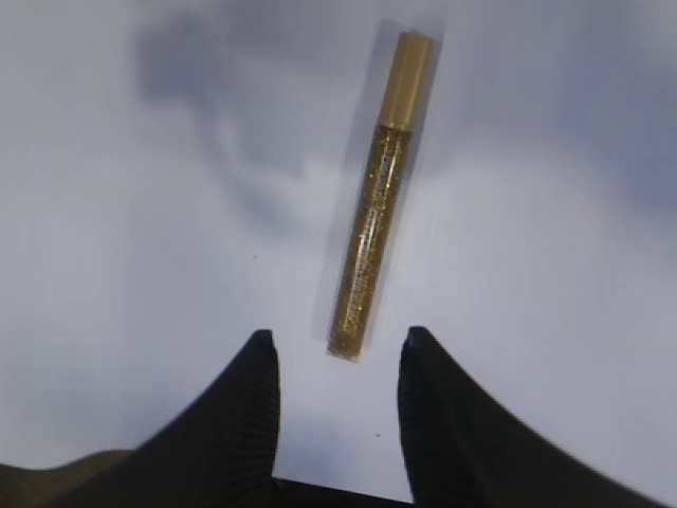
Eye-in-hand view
TCP approach distance the glue stick seen at 373,224: 3 in
the glue stick seen at 373,224 left/right of gripper: Right
